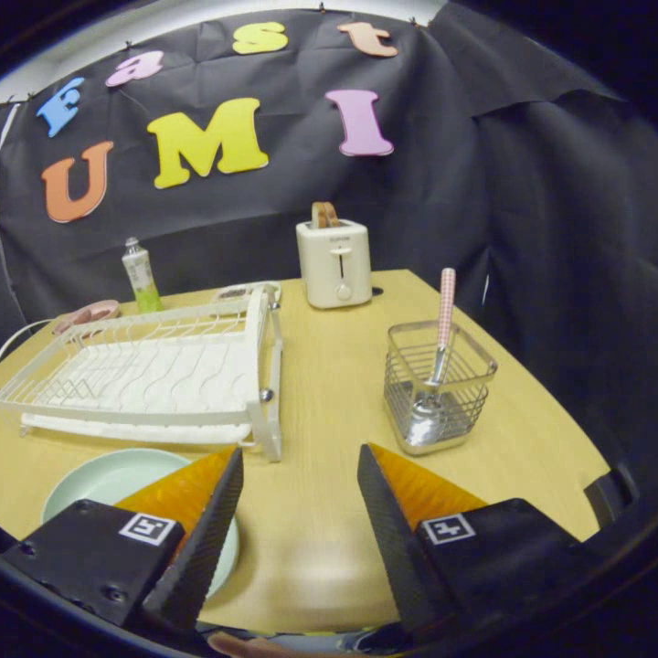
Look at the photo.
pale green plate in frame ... YES.
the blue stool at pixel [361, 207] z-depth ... No blue stool in this image.
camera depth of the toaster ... 50.1cm.
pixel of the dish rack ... [150, 375]
